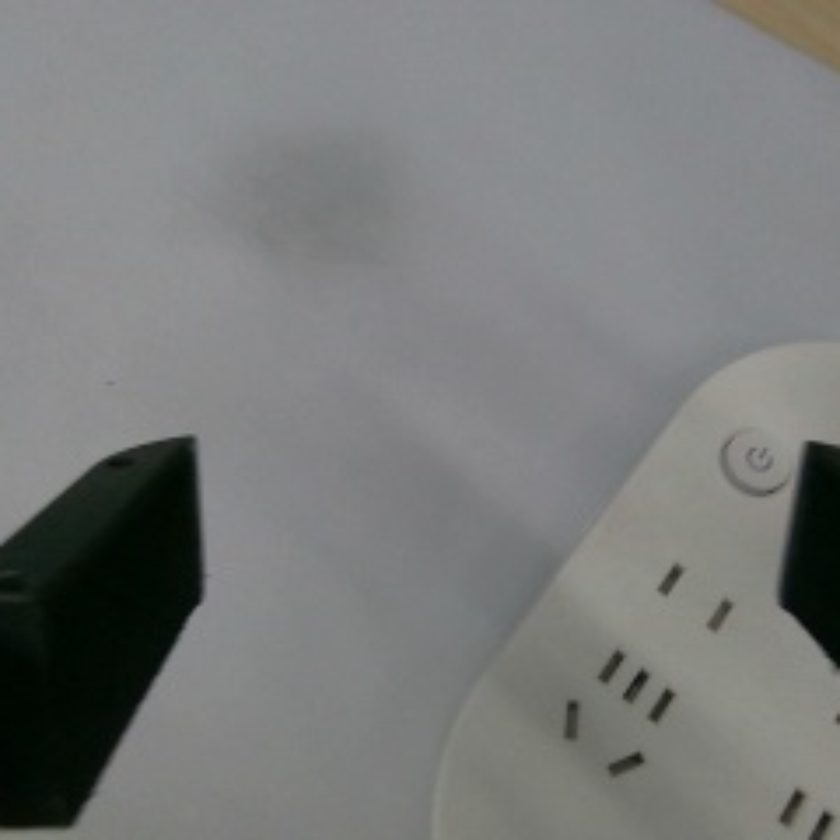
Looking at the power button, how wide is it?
approximately 1.6 cm
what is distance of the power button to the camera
approximately 18.1 cm
